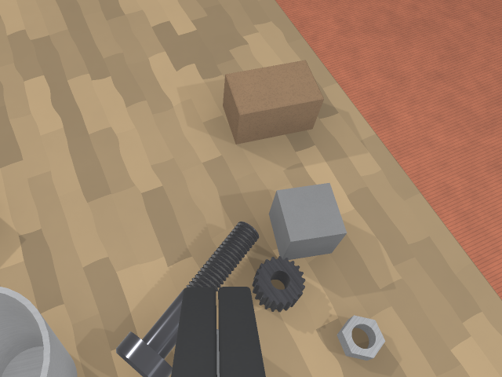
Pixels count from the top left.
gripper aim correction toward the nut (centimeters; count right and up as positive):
[10.8, -9.3]
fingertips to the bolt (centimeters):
14.9
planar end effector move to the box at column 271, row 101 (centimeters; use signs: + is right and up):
[4.6, 6.1]
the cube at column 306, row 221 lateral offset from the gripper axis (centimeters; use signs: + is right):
6.4
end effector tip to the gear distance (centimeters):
18.0
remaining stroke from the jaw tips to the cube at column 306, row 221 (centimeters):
16.2
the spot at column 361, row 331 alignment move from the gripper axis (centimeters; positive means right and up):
[10.5, -9.8]
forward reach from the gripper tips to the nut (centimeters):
14.2
